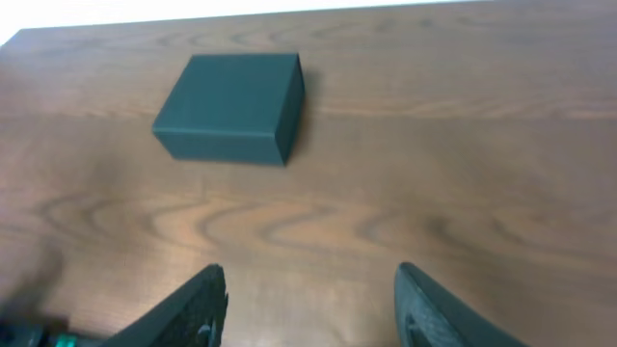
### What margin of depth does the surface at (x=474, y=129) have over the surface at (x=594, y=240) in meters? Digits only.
0.114

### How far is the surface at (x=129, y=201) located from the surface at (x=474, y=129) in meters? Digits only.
0.566

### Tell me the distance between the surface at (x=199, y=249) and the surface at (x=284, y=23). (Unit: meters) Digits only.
0.546

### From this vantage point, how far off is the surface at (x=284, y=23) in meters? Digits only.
0.727

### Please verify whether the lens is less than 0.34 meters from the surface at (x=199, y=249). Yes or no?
No

